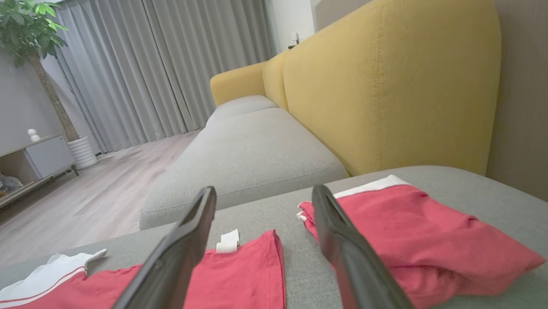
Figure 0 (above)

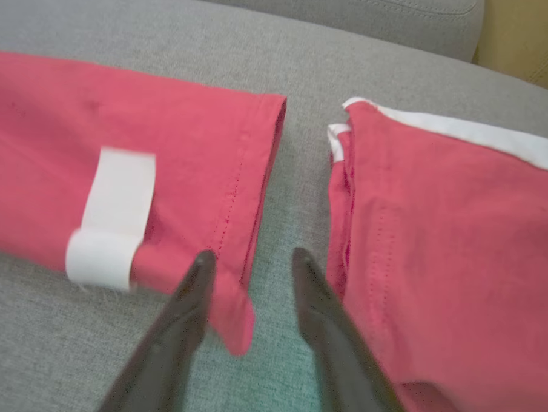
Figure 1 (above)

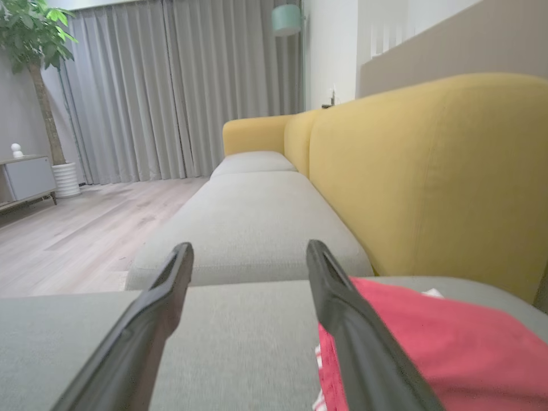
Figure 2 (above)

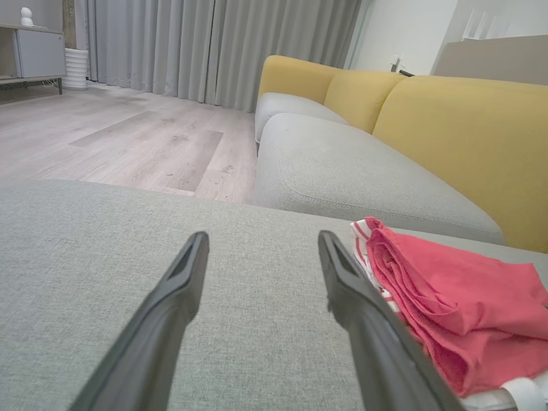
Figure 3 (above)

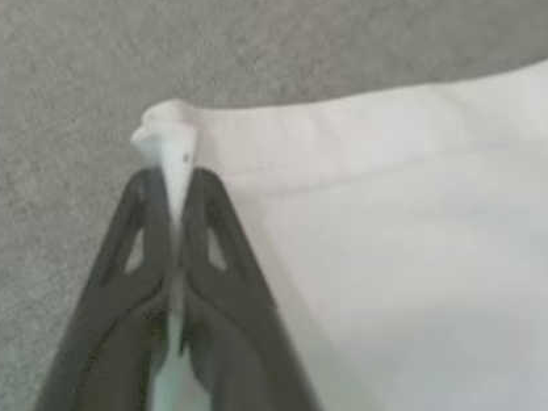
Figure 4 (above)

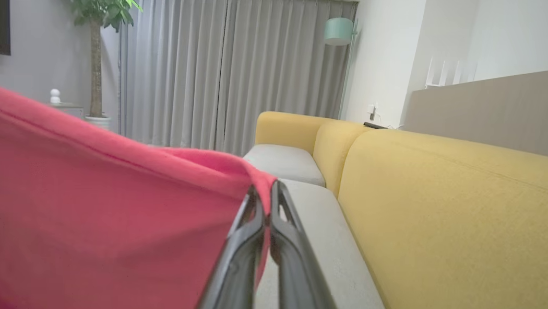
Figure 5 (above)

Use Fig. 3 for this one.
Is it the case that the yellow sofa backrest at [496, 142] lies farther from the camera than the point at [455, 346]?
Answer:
Yep
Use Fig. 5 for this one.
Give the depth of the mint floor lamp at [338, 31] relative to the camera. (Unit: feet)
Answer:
Roughly 9 feet.
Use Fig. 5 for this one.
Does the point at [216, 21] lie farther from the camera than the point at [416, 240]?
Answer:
Yep
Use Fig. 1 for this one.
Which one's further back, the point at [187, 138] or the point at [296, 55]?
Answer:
The point at [296, 55] is more distant.
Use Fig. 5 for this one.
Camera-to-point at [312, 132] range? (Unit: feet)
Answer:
Roughly 8 feet.
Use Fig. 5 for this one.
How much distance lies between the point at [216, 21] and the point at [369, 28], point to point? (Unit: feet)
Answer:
That's roughly 6 feet.
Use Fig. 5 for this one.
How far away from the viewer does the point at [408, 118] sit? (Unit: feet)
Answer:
Looks like 5 feet.
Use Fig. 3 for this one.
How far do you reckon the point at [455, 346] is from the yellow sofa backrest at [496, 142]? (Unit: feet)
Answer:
It comes to 3 feet.
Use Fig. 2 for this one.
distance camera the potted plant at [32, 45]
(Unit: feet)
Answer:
It's roughly 8 feet from the lens.
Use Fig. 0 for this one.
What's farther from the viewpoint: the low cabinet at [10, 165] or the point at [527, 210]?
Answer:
The low cabinet at [10, 165], by depth.
